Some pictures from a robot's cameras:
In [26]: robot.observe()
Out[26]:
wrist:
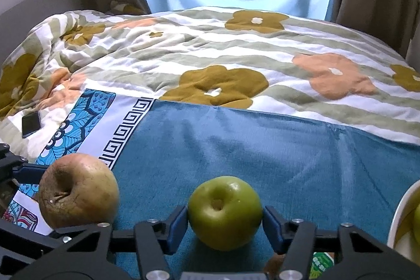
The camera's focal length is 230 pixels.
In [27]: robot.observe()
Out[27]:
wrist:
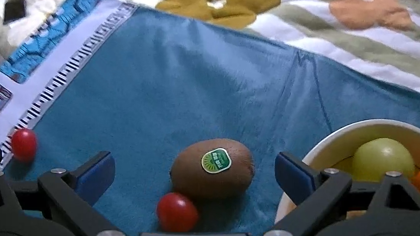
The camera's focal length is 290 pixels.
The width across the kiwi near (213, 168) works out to 0.046m.
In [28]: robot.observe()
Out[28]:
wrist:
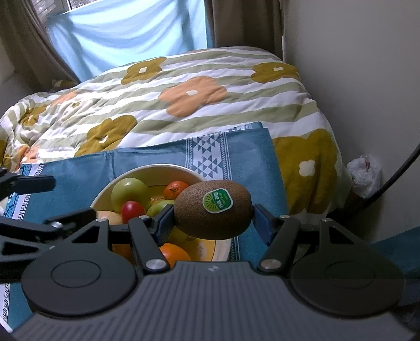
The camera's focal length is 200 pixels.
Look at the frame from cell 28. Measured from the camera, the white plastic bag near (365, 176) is 0.534m away.
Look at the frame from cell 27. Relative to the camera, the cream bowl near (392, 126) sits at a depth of 0.205m.
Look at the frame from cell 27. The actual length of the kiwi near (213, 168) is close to 0.065m.
